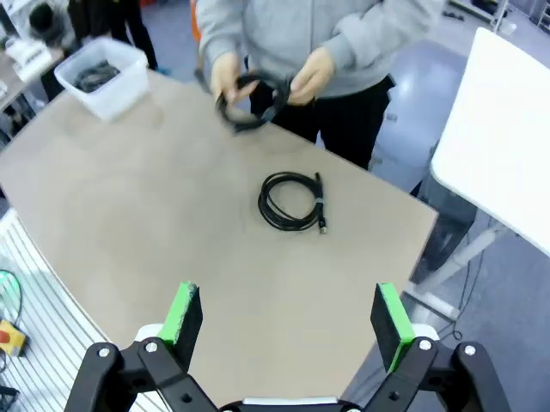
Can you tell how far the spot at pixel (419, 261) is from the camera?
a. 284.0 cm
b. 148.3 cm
b

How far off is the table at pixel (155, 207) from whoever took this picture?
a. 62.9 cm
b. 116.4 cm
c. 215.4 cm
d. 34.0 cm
a

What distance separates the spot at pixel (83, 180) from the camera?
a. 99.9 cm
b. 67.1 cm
b

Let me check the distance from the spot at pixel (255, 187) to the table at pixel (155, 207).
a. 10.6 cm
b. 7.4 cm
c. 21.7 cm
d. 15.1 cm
c

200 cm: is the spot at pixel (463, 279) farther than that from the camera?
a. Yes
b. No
b

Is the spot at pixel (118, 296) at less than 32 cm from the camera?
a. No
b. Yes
a

